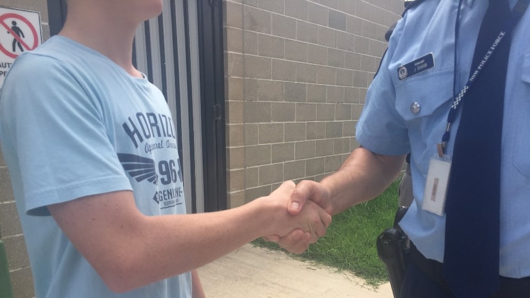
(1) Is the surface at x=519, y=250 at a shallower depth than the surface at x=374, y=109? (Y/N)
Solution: Y
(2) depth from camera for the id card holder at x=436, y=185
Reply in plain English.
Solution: Its depth is about 34.9 in.
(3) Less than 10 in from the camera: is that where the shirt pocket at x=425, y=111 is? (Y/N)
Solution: N
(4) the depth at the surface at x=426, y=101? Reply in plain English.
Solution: Approximately 36.2 in.
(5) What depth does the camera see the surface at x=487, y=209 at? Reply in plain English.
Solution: 31.9 in from the camera.
